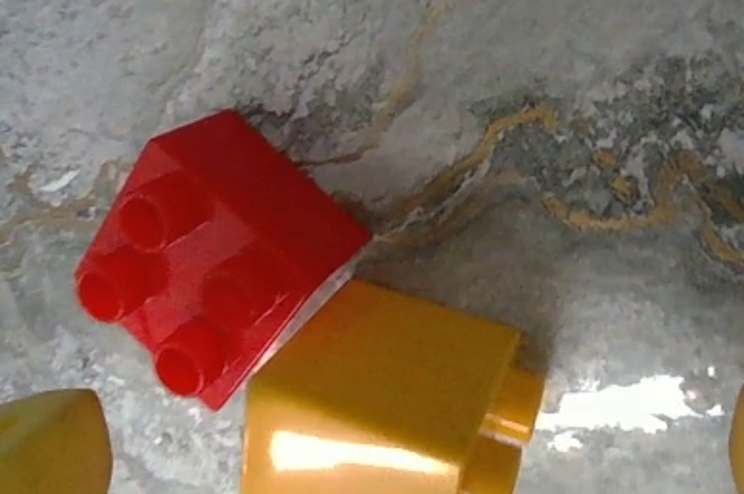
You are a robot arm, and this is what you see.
Question: If the photo were rotated 180 degrees, which side would the red square lego at (215,242) end up on, right or left? Format: JSON
Answer: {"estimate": "right"}

Question: Reading the image from its left edge, does the red square lego at (215,242) come later than the small orange plastic brick at (392,416)? Format: JSON
Answer: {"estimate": "no"}

